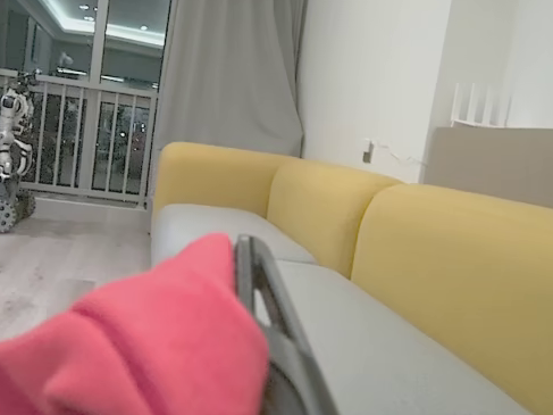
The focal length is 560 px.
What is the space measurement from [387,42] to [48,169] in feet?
8.18

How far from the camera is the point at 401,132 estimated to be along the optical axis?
7.821 feet

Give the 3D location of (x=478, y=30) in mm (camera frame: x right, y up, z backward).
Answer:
(764, 671, -2184)

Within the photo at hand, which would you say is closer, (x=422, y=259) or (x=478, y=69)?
(x=422, y=259)

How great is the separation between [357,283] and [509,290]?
740 mm

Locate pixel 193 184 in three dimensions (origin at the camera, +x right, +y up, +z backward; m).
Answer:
(-0.437, 0.117, -2.999)

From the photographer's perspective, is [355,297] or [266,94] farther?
[266,94]

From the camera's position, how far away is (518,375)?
1.12 m

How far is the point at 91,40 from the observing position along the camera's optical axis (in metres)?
3.88

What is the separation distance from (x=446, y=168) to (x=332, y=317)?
34.49 inches

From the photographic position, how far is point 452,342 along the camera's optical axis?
1342 millimetres

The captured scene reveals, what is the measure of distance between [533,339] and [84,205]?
10.571ft

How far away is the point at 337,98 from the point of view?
3.10m

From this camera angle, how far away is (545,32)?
206.3 cm

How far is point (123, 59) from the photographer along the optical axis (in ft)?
12.89

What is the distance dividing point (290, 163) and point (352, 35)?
76.7 centimetres

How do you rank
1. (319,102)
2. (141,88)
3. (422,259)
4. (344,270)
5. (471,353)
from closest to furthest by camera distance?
(471,353), (422,259), (344,270), (319,102), (141,88)

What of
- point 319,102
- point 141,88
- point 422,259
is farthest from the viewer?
point 141,88

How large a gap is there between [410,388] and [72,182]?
3365 mm

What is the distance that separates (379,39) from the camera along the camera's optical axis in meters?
2.71

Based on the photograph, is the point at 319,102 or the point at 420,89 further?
the point at 319,102

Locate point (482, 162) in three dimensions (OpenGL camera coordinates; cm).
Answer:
(62.7, 14.0, -180.0)

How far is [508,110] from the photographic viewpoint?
2205 millimetres
